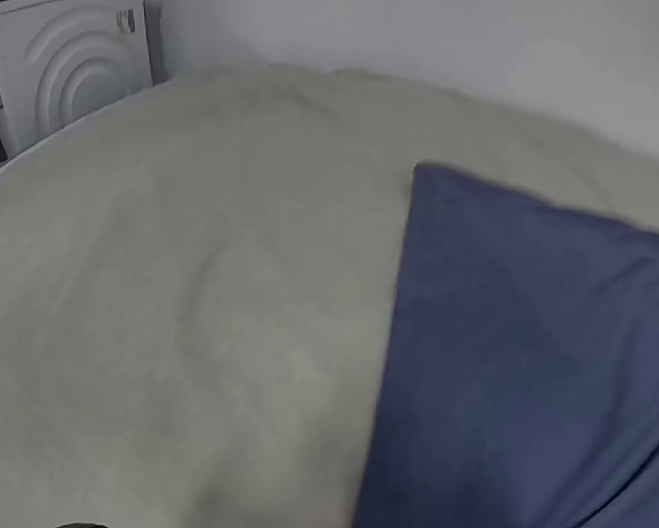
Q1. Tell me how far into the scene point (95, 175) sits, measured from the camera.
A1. 17.8 inches

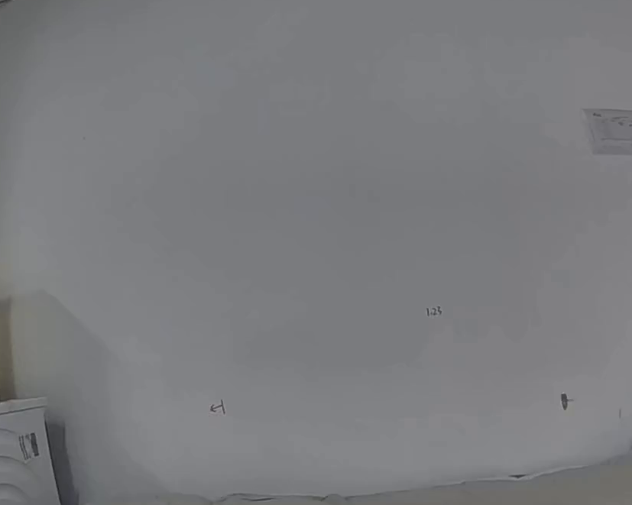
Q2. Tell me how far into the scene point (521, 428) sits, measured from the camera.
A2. 39.0 inches

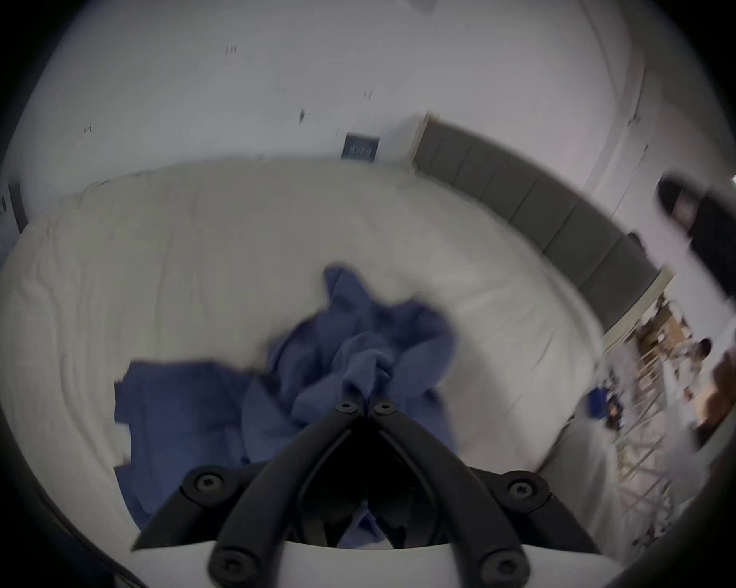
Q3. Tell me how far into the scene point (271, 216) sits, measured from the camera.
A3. 16.2 inches

